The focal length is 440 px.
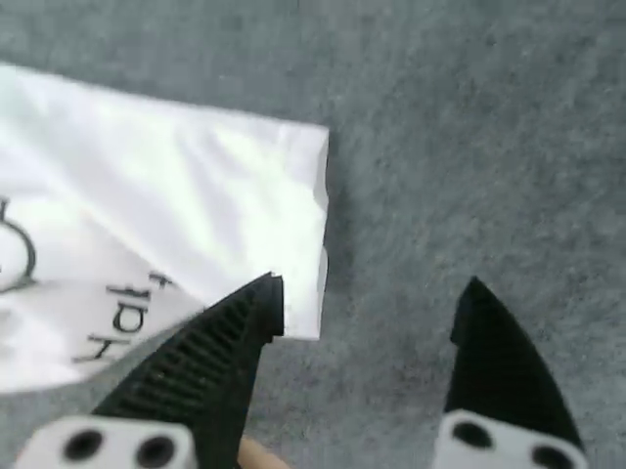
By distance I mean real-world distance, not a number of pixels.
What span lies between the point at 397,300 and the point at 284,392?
7.6cm

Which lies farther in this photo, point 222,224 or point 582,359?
point 582,359

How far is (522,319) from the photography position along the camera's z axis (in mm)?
217

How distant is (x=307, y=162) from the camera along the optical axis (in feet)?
0.62

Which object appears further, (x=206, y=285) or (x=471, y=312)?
(x=206, y=285)

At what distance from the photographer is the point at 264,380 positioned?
0.738 feet

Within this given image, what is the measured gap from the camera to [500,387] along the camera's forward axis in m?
0.09

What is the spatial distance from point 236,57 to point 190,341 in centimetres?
11.8

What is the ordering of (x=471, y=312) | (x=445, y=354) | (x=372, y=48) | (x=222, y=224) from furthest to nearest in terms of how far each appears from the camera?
(x=445, y=354)
(x=222, y=224)
(x=372, y=48)
(x=471, y=312)

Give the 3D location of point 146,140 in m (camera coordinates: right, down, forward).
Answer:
(-0.066, -0.036, 0.182)

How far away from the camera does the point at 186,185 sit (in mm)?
189

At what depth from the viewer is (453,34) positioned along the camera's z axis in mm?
173

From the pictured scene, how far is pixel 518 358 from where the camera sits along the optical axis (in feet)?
0.32

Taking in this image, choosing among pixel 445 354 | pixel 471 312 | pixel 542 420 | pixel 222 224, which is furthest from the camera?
pixel 445 354

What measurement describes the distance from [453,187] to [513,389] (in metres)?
0.12

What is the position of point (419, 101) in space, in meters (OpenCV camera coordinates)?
(0.045, -0.052, 0.181)

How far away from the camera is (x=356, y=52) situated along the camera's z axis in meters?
0.17

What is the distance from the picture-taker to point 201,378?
0.295 feet

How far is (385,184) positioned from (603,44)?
0.10 metres

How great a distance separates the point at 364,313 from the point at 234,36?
0.14 meters

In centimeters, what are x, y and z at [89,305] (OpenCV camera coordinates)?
(-10.0, 3.6, 20.5)

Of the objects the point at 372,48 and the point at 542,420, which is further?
the point at 372,48
